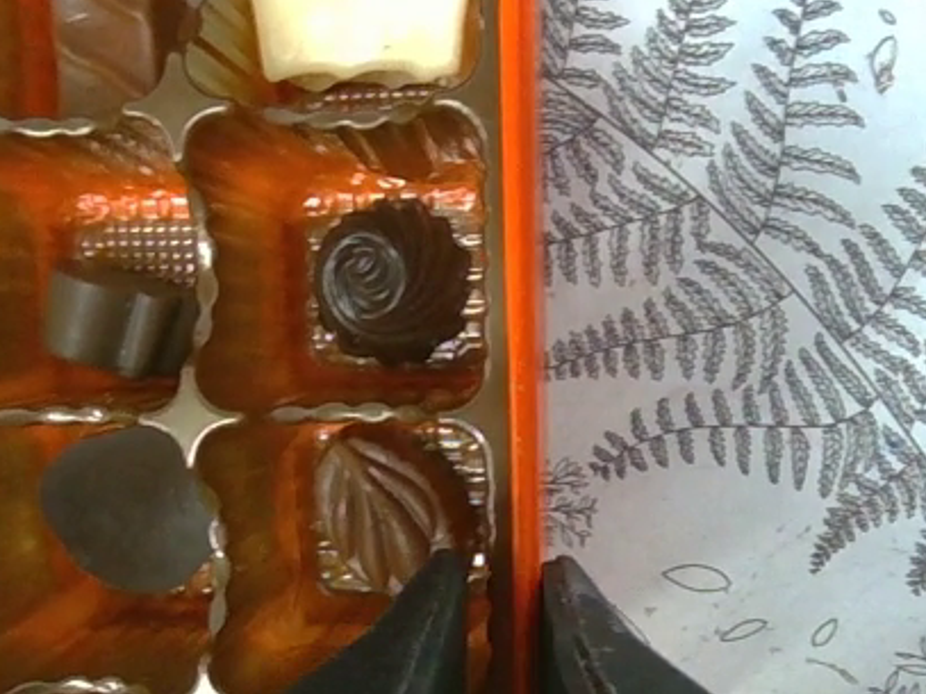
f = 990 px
Q: Considering only the image's vertical axis, to reach the cream-white rectangular chocolate at [367, 28], which way does the ridged round chocolate at [394, 262] need to move?
A: up
Q: Is the ridged round chocolate at [394, 262] too wide to be grasped by fingers that can open only to 0.05 meters? Answer yes or no.
A: no
